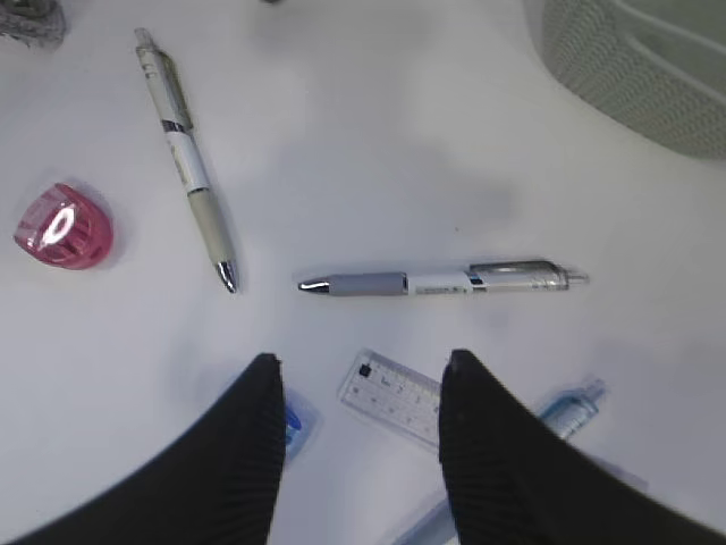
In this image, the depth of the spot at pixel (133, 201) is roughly 0.295 metres.
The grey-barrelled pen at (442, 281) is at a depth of 0.284 metres.
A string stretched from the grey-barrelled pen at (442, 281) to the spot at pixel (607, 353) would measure 0.094 metres.
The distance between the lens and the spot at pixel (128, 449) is 0.278 metres.
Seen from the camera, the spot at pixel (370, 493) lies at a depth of 0.276 metres.
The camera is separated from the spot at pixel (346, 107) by 0.306 metres.
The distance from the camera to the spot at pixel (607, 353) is 0.290 metres.
